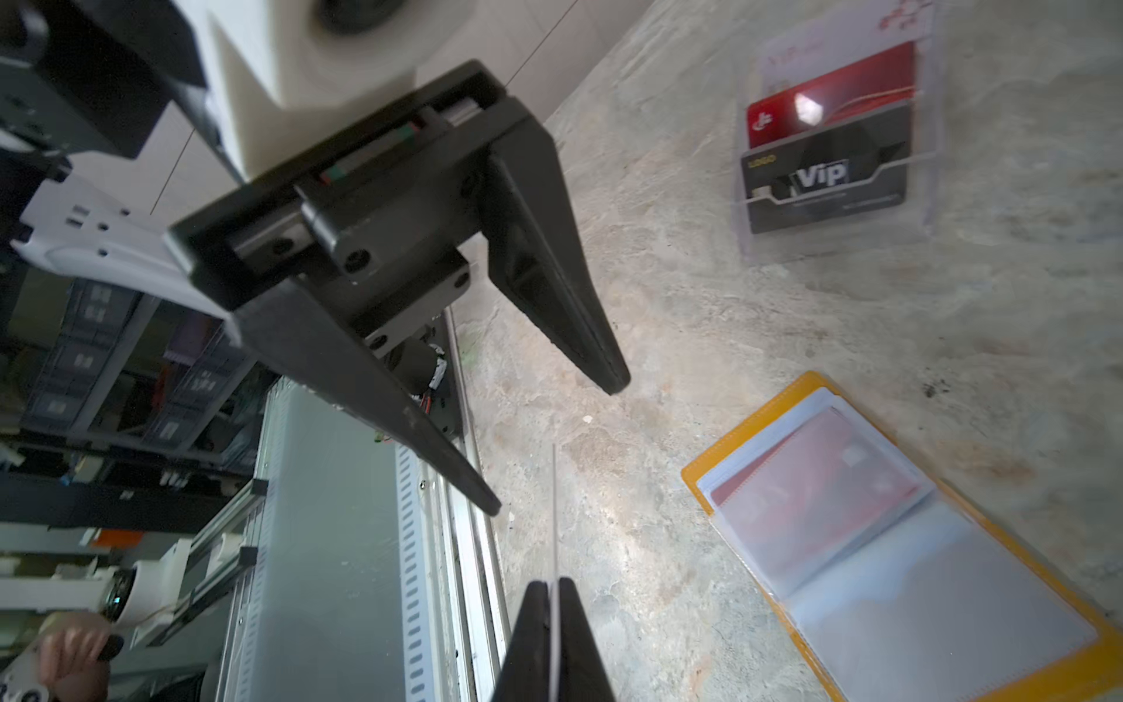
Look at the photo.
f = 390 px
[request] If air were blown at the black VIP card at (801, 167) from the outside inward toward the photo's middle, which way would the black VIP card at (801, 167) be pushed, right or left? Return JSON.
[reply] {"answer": "left"}
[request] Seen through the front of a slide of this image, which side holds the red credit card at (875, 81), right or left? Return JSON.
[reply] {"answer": "right"}
